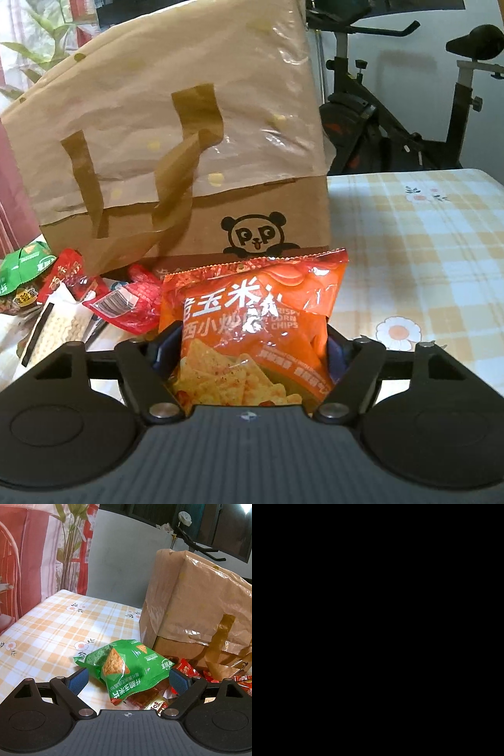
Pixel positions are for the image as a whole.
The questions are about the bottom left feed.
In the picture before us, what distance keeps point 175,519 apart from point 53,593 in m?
1.74

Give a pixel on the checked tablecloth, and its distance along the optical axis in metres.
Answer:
[40,628], 0.314 metres

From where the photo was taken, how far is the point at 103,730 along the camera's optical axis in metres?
0.05

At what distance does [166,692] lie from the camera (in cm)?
21.7

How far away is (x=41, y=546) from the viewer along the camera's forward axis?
1.153 ft

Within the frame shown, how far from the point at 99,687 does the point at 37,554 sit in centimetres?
43.0

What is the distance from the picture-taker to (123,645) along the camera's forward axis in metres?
0.22

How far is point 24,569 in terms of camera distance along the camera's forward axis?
324 mm

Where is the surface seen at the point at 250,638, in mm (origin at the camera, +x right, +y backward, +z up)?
(254, -213, -15)

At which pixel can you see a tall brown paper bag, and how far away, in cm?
(205, 612), 19.5 cm

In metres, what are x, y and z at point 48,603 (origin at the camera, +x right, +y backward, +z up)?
(-0.258, -0.427, 0.091)

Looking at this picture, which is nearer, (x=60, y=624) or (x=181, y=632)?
(x=181, y=632)

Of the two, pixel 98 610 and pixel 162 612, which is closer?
pixel 162 612

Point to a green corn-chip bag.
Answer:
[130, 669]

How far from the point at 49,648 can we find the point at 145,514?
1589 millimetres

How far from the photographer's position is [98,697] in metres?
0.21

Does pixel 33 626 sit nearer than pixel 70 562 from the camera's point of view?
Yes

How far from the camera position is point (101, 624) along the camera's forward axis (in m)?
0.38

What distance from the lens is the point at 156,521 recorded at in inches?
50.25

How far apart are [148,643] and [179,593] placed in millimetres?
118
